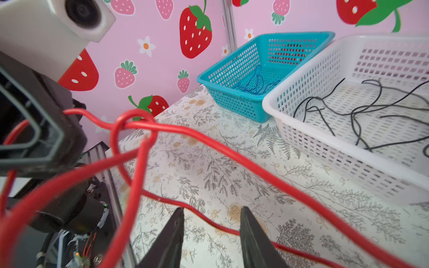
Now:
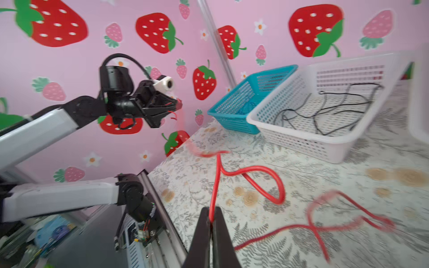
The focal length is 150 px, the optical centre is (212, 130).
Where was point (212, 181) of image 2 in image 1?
[196, 184]
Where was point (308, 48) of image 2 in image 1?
[354, 10]
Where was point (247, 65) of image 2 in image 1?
[257, 21]
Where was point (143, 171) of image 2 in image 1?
[100, 144]
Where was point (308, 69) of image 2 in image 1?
[350, 43]
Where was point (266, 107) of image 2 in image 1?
[291, 89]
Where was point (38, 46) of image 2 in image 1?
out of view
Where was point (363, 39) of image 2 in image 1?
out of view
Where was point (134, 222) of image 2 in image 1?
[74, 230]
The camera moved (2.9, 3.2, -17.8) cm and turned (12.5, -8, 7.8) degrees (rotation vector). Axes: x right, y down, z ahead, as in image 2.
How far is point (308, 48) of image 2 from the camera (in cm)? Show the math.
Match in image 1: (354, 10)
Lens distortion: small, but non-square pixels can throw off triangulation
Depth ≈ 59.8 cm
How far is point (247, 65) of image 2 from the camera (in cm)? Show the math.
Match in image 1: (257, 21)
Lens distortion: small, but non-square pixels can throw off triangulation
Depth ≈ 85.8 cm
